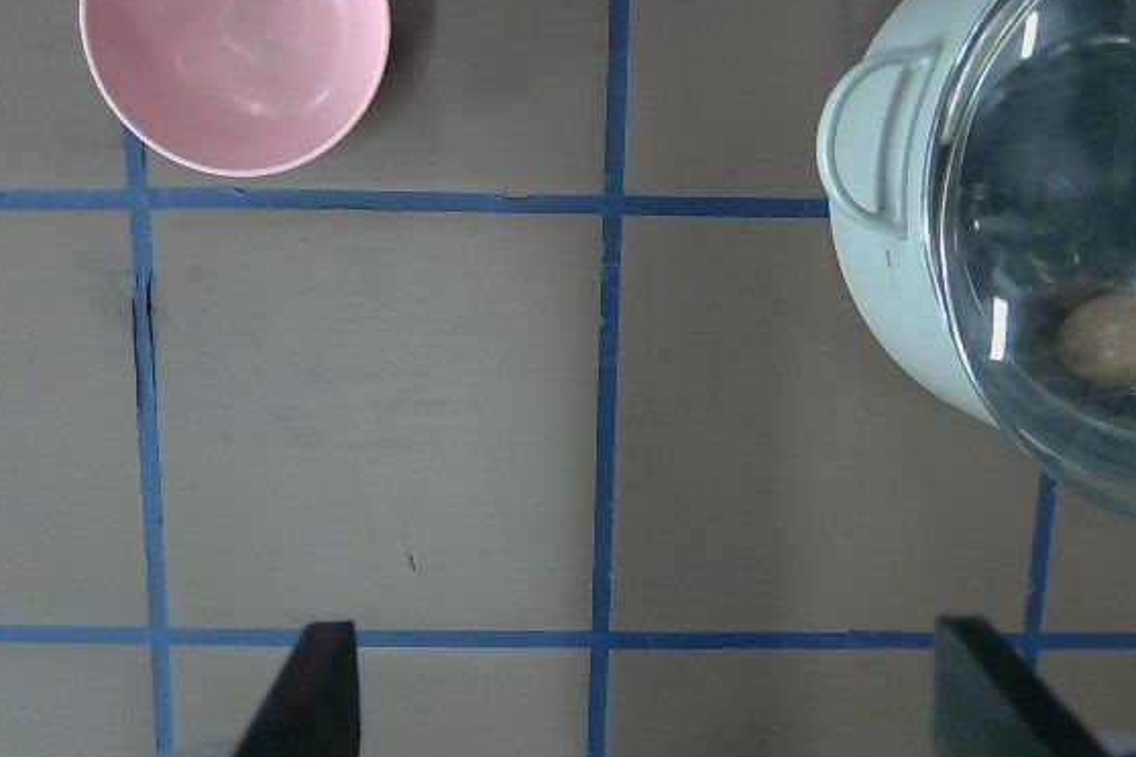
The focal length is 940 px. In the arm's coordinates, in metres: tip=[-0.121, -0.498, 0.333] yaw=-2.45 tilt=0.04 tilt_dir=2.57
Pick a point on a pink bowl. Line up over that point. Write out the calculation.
Pink bowl: at (235, 15)
Where the gripper would land: (582, 321)
Gap right in the image ≈ -0.168 m
Gap up in the image ≈ 0.155 m
Image right, in the arm's axes = (cos(yaw), sin(yaw)) = (cos(-2.45), sin(-2.45)) = (-0.770, -0.638)
Image up, in the arm's axes = (-sin(yaw), cos(yaw)) = (0.638, -0.770)
Move = gap right * image right + gap up * image up = -0.168 * (-0.770, -0.638) + 0.155 * (0.638, -0.770) = (0.228, -0.012) m
New position = tip + move = (-0.121, -0.498) + (0.228, -0.012) = (0.107, -0.510) m
Length of the move = sqrt(0.228^2 + (-0.012)^2) = 0.228 m
Lined up before moving (within 0.02 m)? 0.228 >= 0.02, so no
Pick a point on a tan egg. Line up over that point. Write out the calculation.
Tan egg: at (1124, 334)
Where the gripper would land: (582, 321)
Gap right in the image ≈ 0.242 m
Gap up in the image ≈ 0.002 m
Image right, in the arm's axes = (cos(yaw), sin(yaw)) = (cos(-2.45), sin(-2.45)) = (-0.770, -0.638)
Image up, in the arm's axes = (-sin(yaw), cos(yaw)) = (0.638, -0.770)
Move = gap right * image right + gap up * image up = 0.242 * (-0.770, -0.638) + 0.002 * (0.638, -0.770) = (-0.185, -0.156) m
New position = tip + move = (-0.121, -0.498) + (-0.185, -0.156) = (-0.306, -0.654) m
Length of the move = sqrt((-0.185)^2 + (-0.156)^2) = 0.242 m
Lined up before moving (within 0.02 m)? 0.242 >= 0.02, so no
